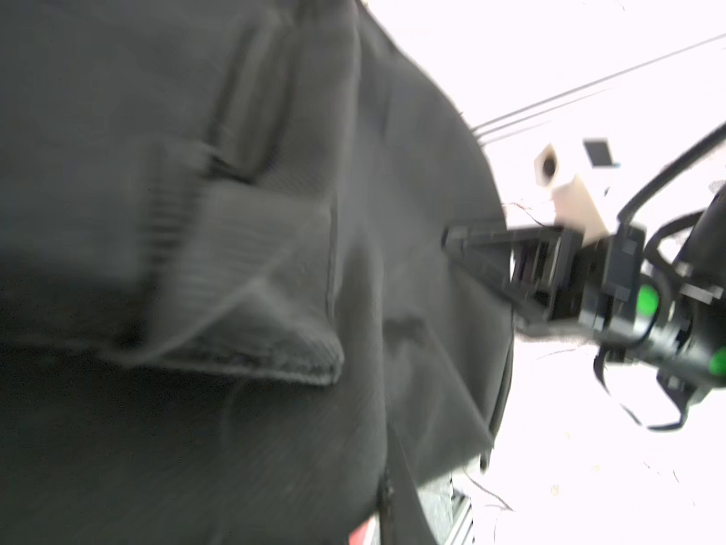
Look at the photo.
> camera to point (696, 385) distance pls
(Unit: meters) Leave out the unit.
0.180
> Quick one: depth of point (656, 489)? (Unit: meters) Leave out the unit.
0.491
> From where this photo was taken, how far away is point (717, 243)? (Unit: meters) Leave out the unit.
0.170
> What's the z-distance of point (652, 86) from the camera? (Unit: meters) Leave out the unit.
0.518
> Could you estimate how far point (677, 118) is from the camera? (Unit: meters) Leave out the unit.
0.503
